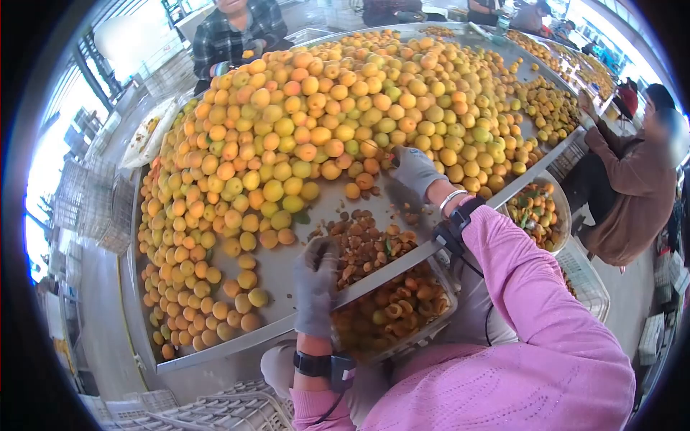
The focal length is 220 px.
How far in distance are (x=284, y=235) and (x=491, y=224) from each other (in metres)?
0.391

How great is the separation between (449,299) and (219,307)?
0.591 meters

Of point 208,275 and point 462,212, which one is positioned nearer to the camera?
point 462,212

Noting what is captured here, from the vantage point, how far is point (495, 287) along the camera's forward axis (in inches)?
10.38

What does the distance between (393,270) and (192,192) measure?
50.2 centimetres

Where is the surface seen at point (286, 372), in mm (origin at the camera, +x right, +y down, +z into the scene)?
(-131, 265, 293)

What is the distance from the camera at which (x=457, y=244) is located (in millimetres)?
365

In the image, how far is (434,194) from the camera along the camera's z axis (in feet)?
1.216

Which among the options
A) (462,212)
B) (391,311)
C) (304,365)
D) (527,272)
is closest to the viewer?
(527,272)

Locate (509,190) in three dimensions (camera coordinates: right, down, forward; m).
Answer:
(0.345, -0.063, 0.434)

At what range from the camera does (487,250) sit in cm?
28.7

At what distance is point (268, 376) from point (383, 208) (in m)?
0.425

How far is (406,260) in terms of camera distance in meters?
0.402

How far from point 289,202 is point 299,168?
0.079m

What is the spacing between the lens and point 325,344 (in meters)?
0.281

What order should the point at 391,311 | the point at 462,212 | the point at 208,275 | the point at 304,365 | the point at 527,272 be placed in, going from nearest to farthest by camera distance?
the point at 527,272 < the point at 304,365 < the point at 462,212 < the point at 208,275 < the point at 391,311

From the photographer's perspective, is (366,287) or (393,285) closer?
(366,287)

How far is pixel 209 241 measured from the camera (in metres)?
0.452

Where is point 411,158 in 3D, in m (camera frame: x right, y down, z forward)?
(0.093, -0.113, 0.410)

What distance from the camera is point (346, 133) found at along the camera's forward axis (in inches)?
18.96

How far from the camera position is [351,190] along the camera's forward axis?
0.480 metres

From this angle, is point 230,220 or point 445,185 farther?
point 230,220

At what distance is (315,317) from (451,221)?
0.266m
